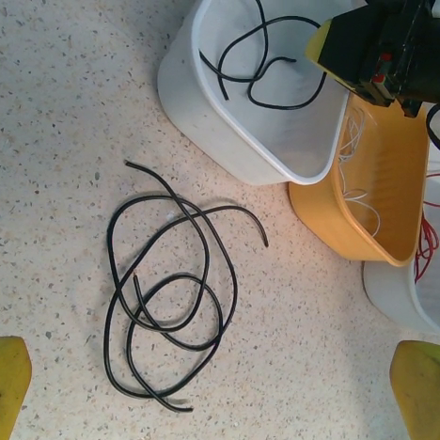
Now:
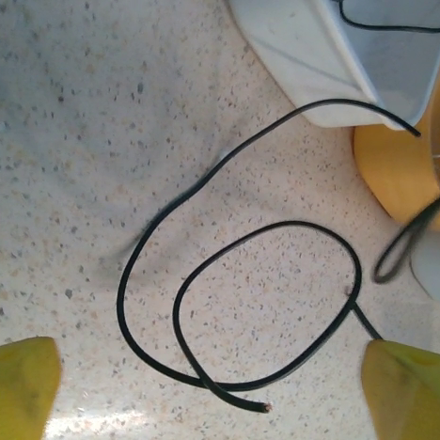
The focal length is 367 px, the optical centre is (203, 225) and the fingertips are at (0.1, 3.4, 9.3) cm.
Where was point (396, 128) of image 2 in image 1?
[304, 184]
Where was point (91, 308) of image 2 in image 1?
[67, 346]
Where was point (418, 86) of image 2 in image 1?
[324, 148]
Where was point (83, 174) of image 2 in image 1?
[56, 243]
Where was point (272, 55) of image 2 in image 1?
[200, 140]
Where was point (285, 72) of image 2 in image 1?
[212, 151]
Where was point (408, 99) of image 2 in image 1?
[317, 158]
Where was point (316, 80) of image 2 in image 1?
[235, 156]
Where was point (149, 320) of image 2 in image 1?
[115, 353]
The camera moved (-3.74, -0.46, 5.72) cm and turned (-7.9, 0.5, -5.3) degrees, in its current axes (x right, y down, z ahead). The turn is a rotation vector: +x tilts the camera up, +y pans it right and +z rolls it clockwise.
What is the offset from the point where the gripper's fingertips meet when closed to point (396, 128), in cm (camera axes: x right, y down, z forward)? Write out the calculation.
In image 1: (304, 184)
Lens distortion: small
Without the rotation = (304, 184) rotated by (7.9, -0.5, 5.3) degrees = (309, 142)
Shift in x = 309 − 396 = -87 px
Pixels from centre = 309 − 203 = 106 px
Depth = (focal length × move right − pixels from centre × move ahead) ÷ shift = (367 × (-3.74) − 106 × 5.72) ÷ (-87) = (-1372.58 − 606.32) ÷ (-87) = -1978.9 ÷ (-87) = 22.7 cm
Right of the camera = (x − centre x) × depth ÷ focal length = (396 − 203) × 22.7 ÷ 367 = 11.9 cm
Down from the camera = (y − centre y) × depth ÷ focal length = (128 − 225) × 22.7 ÷ 367 = -6.0 cm
From the fingertips = (right, down, depth) − fingertips = (11.9, -6.0, 22.7) − (0.1, 3.4, 9.3) = (11.8, -9.4, 13.4) cm
Is that point where the fingertips would close? no
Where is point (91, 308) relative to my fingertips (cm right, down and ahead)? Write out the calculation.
In image 1: (67, 346)
Lens distortion: small
Without the rotation = (67, 346) rotated by (7.9, -0.5, 5.3) degrees = (60, 280)
Shift in x = 60 − 91 = -31 px
Pixels from centre = 60 − 203 = -143 px
Depth = (focal length × move right − pixels from centre × move ahead) ÷ shift = (367 × (-3.74) − (-143) × 5.72) ÷ (-31) = (-1372.58 − (-817.96)) ÷ (-31) = -554.62 ÷ (-31) = 17.9 cm
Right of the camera = (x − centre x) × depth ÷ focal length = (91 − 203) × 17.9 ÷ 367 = -5.5 cm
Down from the camera = (y − centre y) × depth ÷ focal length = (308 − 225) × 17.9 ÷ 367 = 4.0 cm
From the fingertips = (right, down, depth) − fingertips = (-5.5, 4.0, 17.9) − (0.1, 3.4, 9.3) = (-5.6, 0.6, 8.6) cm
Is that point where the fingertips would close? no
